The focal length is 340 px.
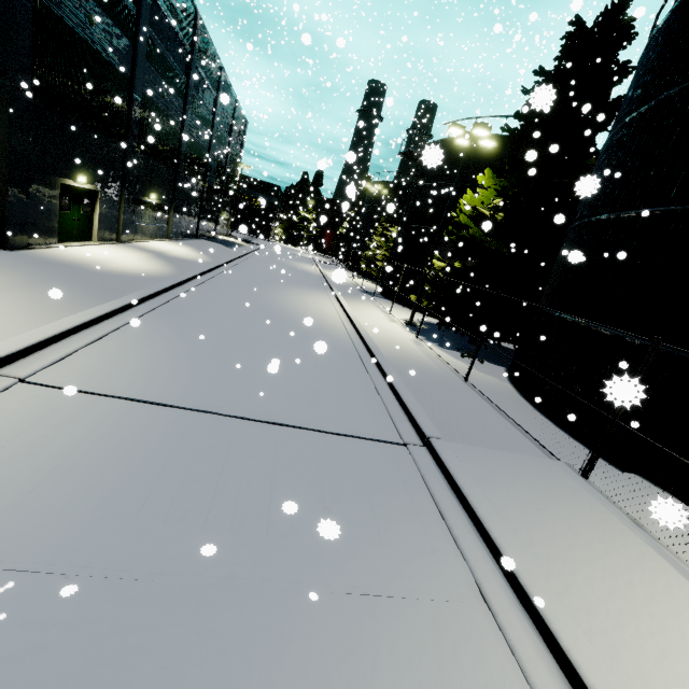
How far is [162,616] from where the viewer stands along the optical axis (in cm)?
290

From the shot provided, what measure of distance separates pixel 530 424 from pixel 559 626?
6600 millimetres

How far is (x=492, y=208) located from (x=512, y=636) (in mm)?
18981

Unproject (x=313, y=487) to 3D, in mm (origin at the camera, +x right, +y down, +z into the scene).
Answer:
(-436, 2028, 4898)

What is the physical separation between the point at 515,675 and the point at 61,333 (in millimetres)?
8706

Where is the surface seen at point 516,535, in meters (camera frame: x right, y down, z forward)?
(2.33, 2.60, 4.68)

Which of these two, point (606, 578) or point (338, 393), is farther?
point (338, 393)

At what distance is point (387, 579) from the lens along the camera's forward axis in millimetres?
3807

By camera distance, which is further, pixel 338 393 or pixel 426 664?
pixel 338 393

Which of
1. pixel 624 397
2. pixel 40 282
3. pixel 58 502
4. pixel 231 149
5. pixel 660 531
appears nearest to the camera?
pixel 624 397

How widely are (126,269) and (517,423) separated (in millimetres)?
15984

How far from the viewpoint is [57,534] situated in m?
3.31

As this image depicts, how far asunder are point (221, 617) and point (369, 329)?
13.7 meters

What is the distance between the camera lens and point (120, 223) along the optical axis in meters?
19.0

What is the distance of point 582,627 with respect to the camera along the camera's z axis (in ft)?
11.8

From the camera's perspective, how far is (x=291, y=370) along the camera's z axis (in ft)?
28.8

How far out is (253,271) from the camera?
23.7 m

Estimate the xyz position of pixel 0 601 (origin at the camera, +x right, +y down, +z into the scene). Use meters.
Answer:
(-2.70, 2.02, 2.71)

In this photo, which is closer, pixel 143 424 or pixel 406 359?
pixel 143 424

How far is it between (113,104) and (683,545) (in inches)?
961

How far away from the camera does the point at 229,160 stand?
41.8 meters

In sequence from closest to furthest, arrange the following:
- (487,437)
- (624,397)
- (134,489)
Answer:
(624,397) → (134,489) → (487,437)

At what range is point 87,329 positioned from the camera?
7.65 meters
